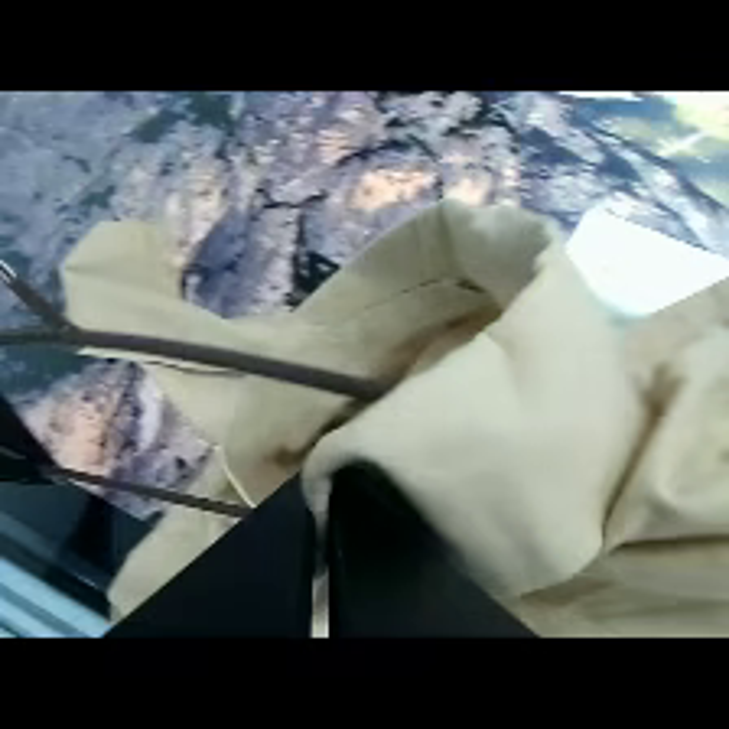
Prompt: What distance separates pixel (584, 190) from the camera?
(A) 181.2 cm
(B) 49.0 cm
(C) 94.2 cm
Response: (B)

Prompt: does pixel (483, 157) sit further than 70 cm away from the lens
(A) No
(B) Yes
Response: (A)

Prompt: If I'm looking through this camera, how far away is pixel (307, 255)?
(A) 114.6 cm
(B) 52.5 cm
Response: (B)

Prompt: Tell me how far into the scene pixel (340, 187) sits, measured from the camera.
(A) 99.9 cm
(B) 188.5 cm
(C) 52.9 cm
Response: (C)

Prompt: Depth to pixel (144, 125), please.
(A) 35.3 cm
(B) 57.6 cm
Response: (B)

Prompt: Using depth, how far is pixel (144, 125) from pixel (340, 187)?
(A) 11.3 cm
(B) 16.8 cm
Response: (B)

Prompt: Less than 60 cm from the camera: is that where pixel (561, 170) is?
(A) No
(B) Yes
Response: (B)

